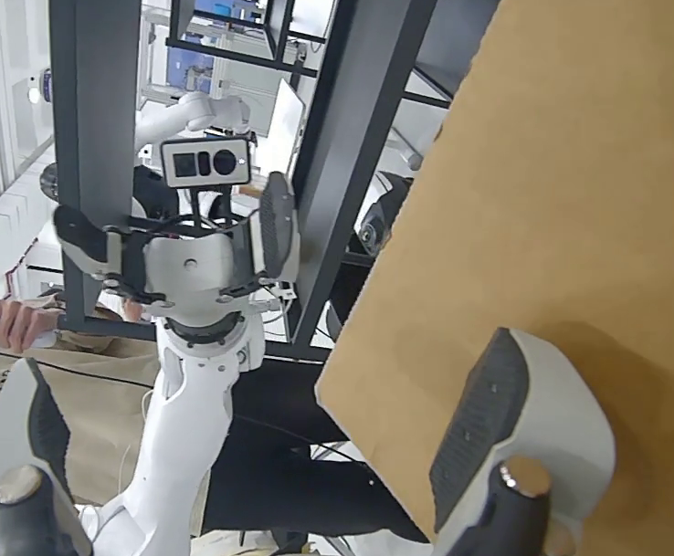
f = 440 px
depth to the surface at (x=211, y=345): 35.4cm.
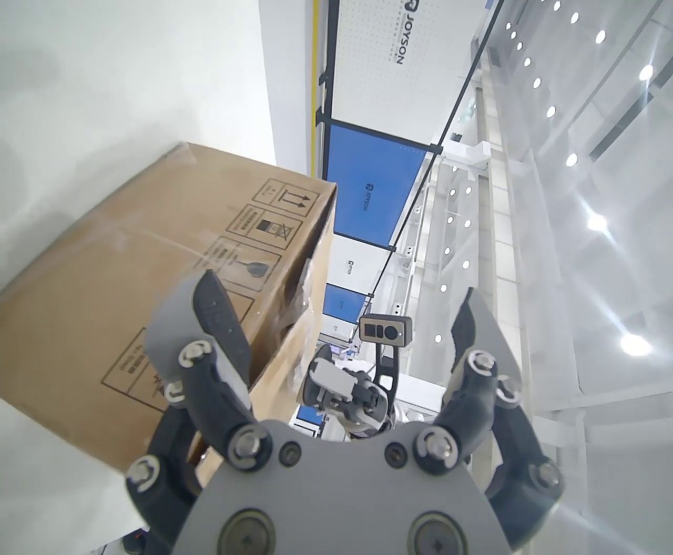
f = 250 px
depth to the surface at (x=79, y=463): 21.6cm.
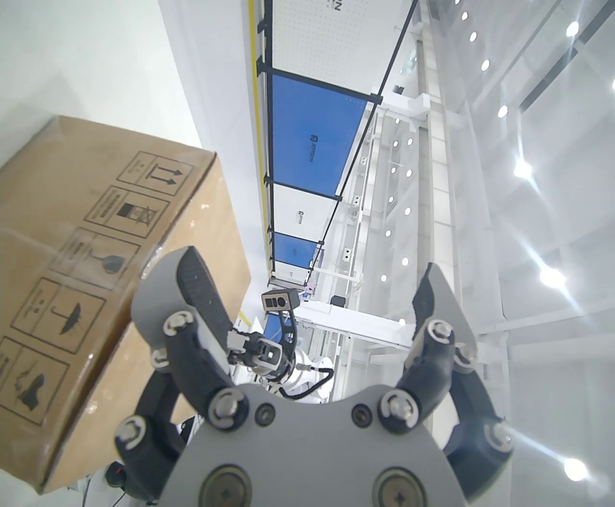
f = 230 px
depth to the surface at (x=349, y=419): 6.0cm.
